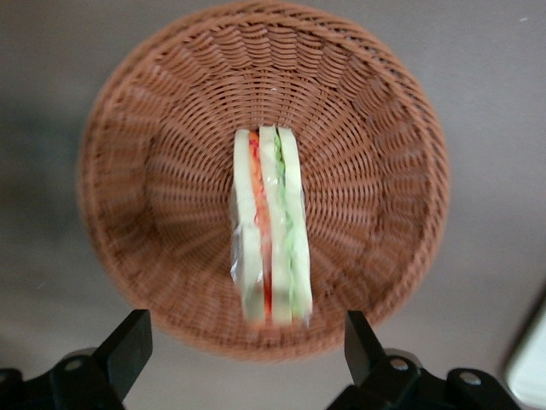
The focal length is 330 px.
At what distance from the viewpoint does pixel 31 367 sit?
382 mm

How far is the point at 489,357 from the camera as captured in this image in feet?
1.19

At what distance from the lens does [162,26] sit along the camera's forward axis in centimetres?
27.6

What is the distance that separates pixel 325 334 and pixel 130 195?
217mm

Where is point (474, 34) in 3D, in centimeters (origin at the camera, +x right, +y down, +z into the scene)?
(16.5, -14.5, 27.2)

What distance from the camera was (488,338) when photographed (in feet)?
1.17

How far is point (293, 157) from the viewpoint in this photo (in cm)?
24.7

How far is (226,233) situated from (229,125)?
0.329 ft

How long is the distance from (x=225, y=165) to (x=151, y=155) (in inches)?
2.65

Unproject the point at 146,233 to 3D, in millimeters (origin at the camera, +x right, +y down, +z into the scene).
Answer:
(-121, 23, 311)

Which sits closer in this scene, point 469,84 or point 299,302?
point 299,302

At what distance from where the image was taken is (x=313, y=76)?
26.8cm

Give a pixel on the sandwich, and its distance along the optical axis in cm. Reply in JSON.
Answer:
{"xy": [271, 227], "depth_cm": 22.6}

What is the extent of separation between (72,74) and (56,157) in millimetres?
78

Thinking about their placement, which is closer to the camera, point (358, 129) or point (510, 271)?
point (358, 129)

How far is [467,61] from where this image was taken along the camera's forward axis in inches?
10.94

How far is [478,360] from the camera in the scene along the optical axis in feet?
1.20

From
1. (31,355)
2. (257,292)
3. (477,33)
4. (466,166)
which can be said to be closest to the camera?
(257,292)

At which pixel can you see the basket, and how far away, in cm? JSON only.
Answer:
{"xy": [153, 128], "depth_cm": 28.6}
